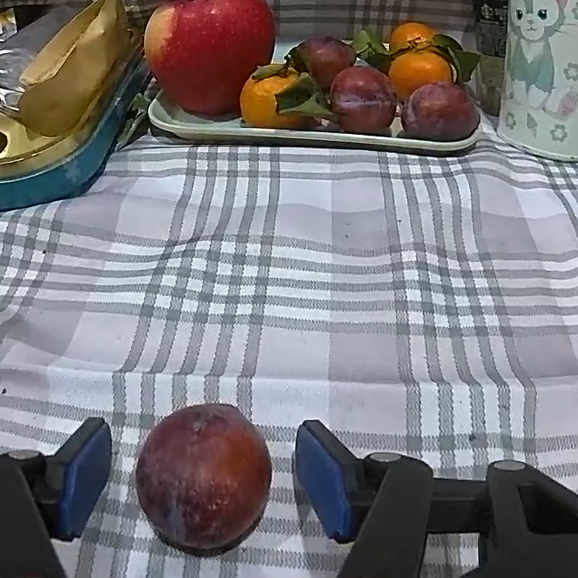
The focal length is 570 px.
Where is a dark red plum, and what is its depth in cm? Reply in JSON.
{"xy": [204, 477], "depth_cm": 14.2}
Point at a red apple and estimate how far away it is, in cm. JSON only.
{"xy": [212, 49], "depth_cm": 28.5}
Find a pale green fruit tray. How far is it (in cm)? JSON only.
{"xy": [314, 138], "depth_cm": 28.4}
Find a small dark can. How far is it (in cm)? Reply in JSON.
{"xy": [491, 37], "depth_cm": 30.8}
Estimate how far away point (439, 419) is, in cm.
17.3
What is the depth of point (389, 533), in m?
0.069
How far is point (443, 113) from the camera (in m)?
0.264
